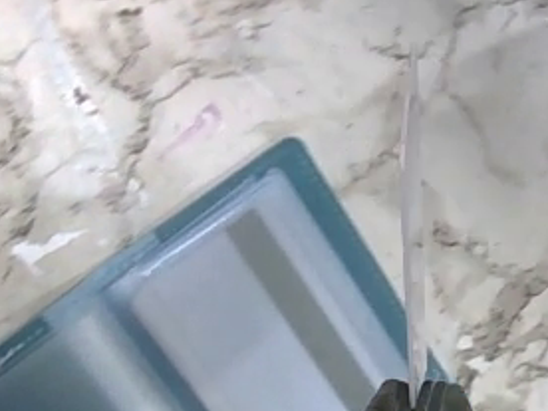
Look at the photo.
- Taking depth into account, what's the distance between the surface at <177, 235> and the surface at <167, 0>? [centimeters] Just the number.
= 7.3
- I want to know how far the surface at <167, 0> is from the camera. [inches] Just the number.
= 10.9
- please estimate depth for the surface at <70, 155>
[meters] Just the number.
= 0.251
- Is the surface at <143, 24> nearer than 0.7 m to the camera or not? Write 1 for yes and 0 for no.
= 1
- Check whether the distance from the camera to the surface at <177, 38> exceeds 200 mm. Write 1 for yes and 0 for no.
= 1
